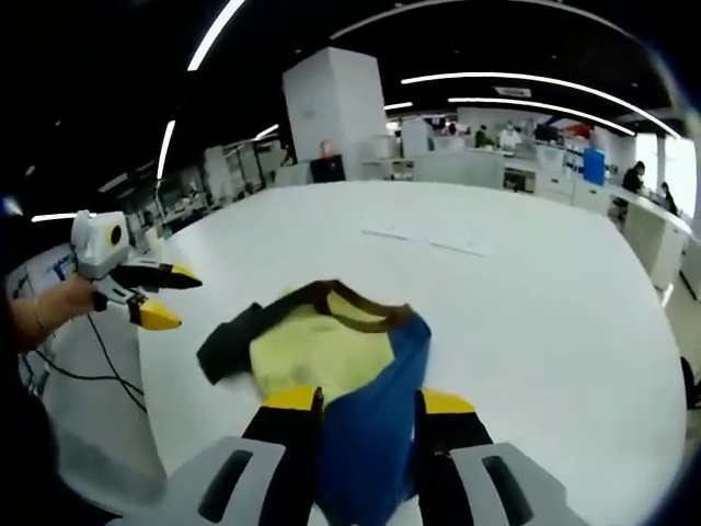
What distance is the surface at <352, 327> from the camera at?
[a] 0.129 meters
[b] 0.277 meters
[b]
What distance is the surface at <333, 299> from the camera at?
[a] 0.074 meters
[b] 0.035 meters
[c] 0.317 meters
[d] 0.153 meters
[c]
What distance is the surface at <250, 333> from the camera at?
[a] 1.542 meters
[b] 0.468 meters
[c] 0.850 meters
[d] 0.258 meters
[d]
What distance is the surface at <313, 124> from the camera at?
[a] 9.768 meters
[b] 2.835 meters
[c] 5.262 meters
[b]
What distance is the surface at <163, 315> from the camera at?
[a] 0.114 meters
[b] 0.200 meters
[b]
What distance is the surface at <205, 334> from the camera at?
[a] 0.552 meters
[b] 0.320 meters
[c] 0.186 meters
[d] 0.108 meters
[b]
